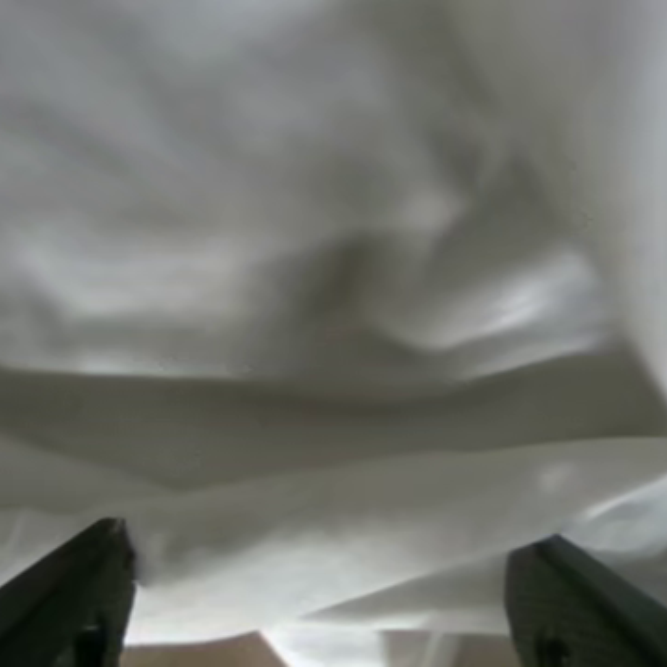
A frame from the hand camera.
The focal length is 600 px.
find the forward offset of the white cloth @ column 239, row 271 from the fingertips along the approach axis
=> 0.7 inches.
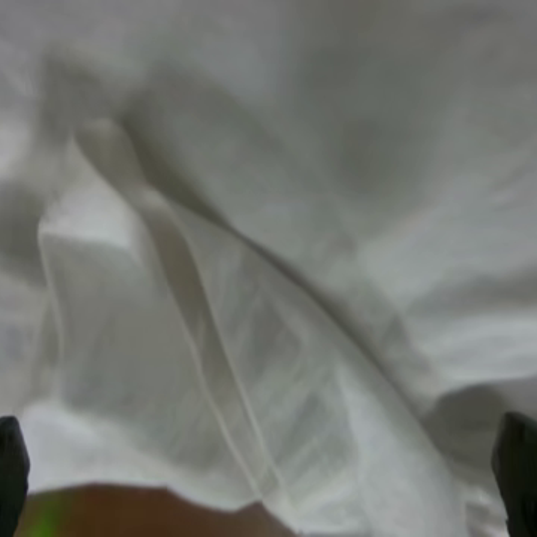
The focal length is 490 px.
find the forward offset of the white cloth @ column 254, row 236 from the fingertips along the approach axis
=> 1.5 inches.
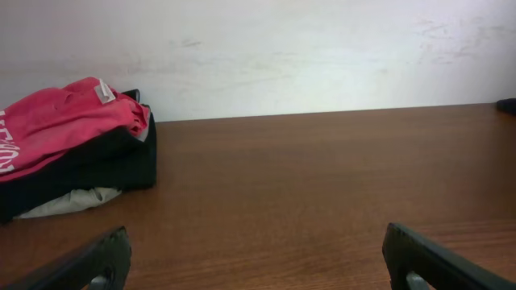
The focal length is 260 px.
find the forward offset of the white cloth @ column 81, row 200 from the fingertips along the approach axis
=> 7.9 inches.
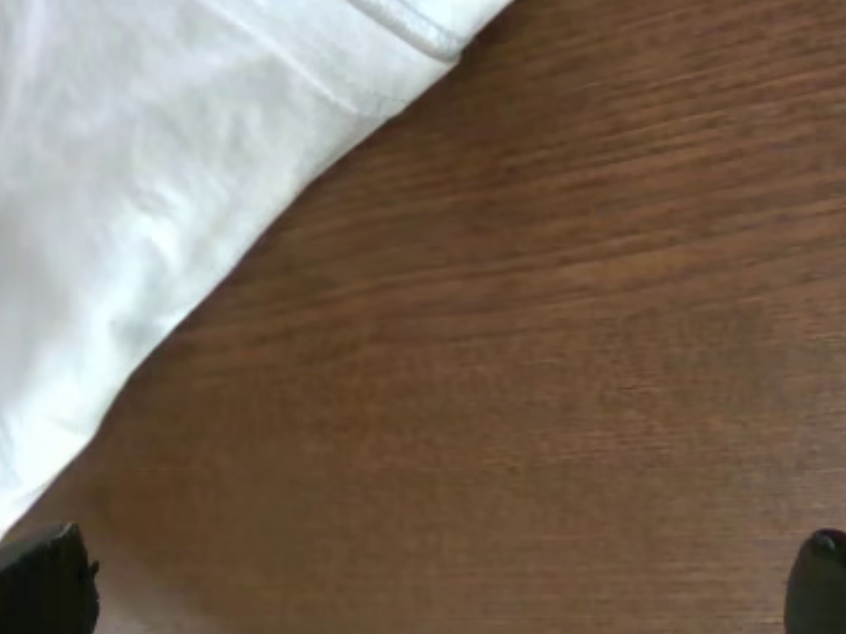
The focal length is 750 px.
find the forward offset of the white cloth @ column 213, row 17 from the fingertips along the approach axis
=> 5.1 inches.
